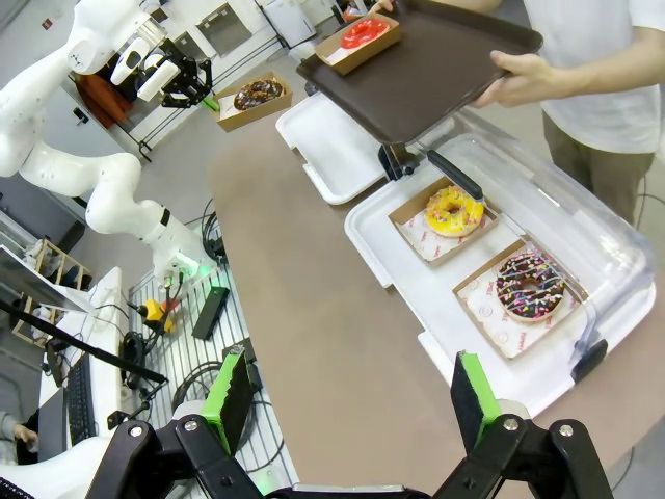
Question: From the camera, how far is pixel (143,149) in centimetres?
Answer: 337.9 cm.

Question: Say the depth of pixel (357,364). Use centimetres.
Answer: 54.1 cm.

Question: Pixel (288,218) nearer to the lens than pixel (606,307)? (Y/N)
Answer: N.

